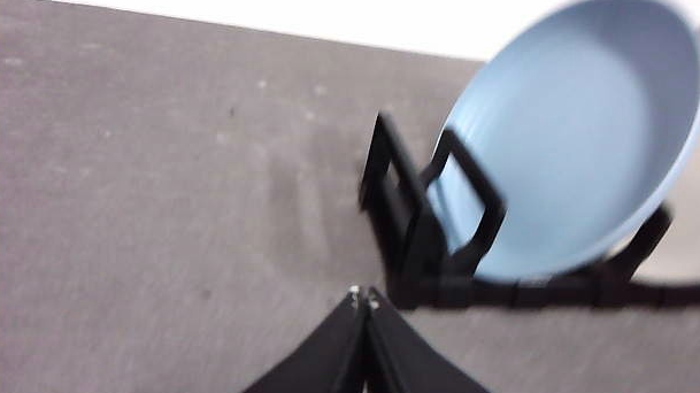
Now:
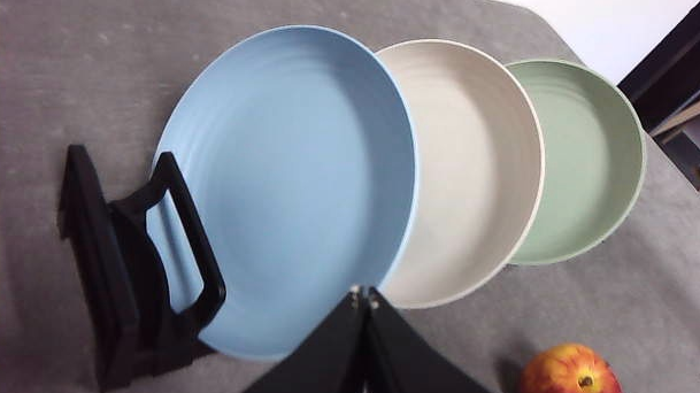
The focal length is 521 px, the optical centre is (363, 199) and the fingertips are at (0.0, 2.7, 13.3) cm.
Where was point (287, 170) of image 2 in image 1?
[559, 136]
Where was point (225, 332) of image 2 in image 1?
[498, 273]
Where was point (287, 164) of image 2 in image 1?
[558, 131]
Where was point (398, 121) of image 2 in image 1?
[684, 64]
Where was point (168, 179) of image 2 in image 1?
[451, 147]
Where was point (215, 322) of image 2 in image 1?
[492, 251]
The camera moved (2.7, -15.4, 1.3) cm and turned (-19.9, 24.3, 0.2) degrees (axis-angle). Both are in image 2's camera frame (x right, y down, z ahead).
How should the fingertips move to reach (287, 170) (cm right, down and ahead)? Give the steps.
Same point in image 1: (559, 136)
Lens distortion: small
With the camera's turn undone = (559, 136) rotated by (19.9, -24.3, -0.2) degrees = (335, -56)
Shift in y = -56 - 170 = -226 px
Pixels from centre = -56 - 199 = -255 px
Depth = (focal length × move down - pixels from centre × move ahead) / shift = (521 × (-15.4) - (-255) × 1.3) / (-226) = (-8023.4 - (-331.5)) / (-226) = -7691.9 / (-226) = 34.0 cm
Right of the camera = (x - centre x) × depth / focal length = (287 - 363) × 34.0 / 521 = -5.0 cm
Down from the camera = (y - centre y) × depth / focal length = (170 - 199) × 34.0 / 521 = -1.9 cm
From the fingertips = (right, down, depth) - fingertips = (-5.0, -1.9, 34.0) - (0.0, 2.7, 13.3) = (-5.0, -4.6, 20.7) cm
Between the fingers? no
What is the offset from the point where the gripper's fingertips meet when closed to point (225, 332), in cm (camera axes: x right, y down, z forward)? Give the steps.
Same point in image 1: (498, 273)
Lens distortion: small
With the camera's turn undone = (498, 273) rotated by (19.9, -24.3, -0.2) degrees = (271, 87)
Shift in y = 87 - 332 = -245 px
Pixels from centre = 87 - 199 = -112 px
Depth = (focal length × move down - pixels from centre × move ahead) / shift = (521 × (-15.4) - (-112) × 1.3) / (-245) = (-8023.4 - (-145.6)) / (-245) = -7877.8 / (-245) = 32.2 cm
Right of the camera = (x - centre x) × depth / focal length = (225 - 363) × 32.2 / 521 = -8.5 cm
Down from the camera = (y - centre y) × depth / focal length = (332 - 199) × 32.2 / 521 = 8.2 cm
From the fingertips = (right, down, depth) - fingertips = (-8.5, 8.2, 32.2) - (0.0, 2.7, 13.3) = (-8.5, 5.5, 18.9) cm
Between the fingers? no
